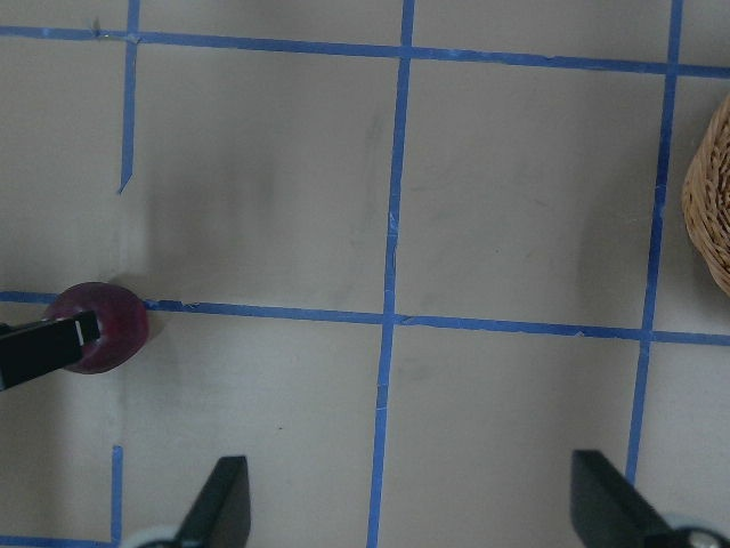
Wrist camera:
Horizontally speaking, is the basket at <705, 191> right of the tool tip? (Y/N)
Y
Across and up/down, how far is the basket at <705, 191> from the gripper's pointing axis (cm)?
right by 24.4 centimetres; up by 9.3 centimetres
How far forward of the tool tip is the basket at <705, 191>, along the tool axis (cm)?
25.3 centimetres
